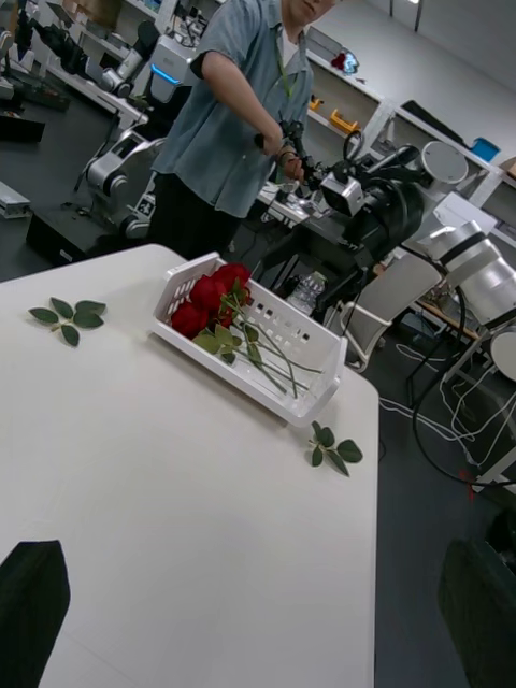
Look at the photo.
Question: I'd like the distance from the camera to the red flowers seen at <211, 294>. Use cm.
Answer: I'd estimate 81.1 centimeters.

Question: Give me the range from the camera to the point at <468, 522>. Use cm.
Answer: 224.1 centimeters, roughly.

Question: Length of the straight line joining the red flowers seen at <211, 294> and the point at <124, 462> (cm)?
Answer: Roughly 38.3 centimeters.

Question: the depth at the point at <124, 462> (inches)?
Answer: It's roughly 20.8 inches from the lens.

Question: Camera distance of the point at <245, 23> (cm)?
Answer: Depth: 118.8 centimeters.

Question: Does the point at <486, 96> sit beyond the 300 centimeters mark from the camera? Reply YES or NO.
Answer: YES

